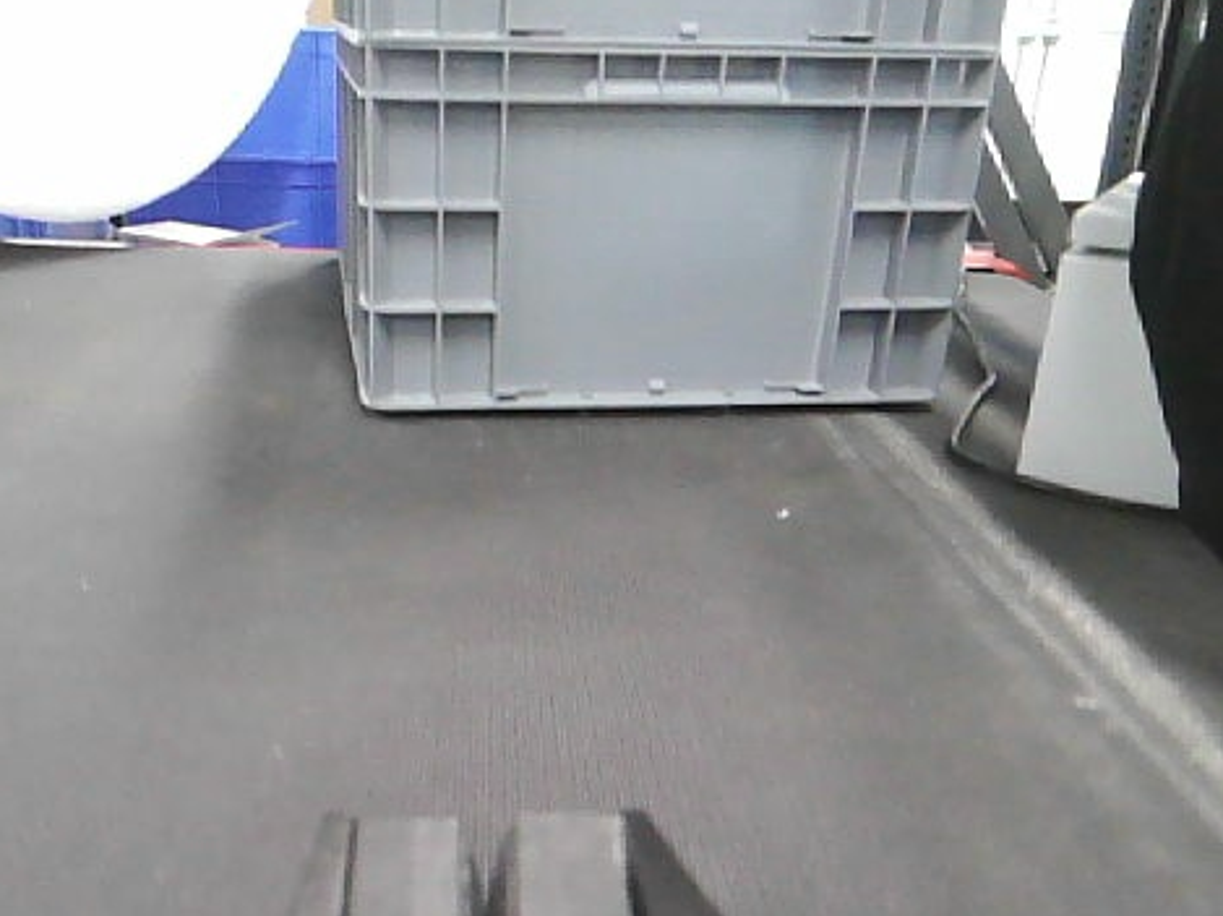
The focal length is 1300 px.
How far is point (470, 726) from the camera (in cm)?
50.5
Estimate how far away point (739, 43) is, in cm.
79.8
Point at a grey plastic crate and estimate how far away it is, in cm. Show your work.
Position in the image: (668, 186)
Opposite edges: (667, 53), (667, 405)
Size in pixels = 405 - 53 = 352 px
True size ≈ 22.3 cm
Depth = focal length × true size / size in pixels = 1300 × 22.3 / 352 = 82.4 cm
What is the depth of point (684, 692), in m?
0.533
